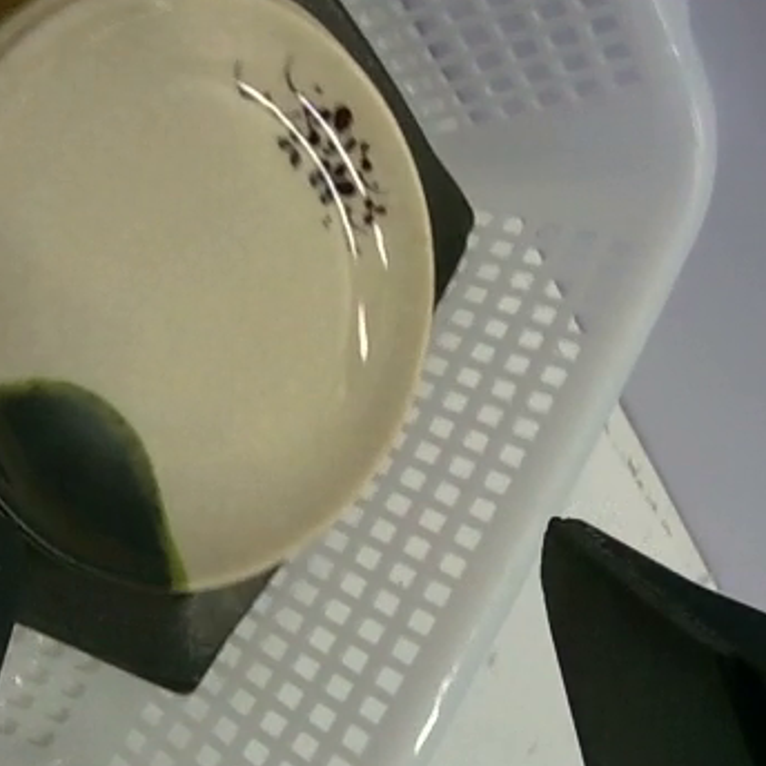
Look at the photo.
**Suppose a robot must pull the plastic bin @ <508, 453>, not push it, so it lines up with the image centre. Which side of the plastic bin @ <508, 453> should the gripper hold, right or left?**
left

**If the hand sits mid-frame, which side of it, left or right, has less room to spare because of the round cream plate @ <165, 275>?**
left

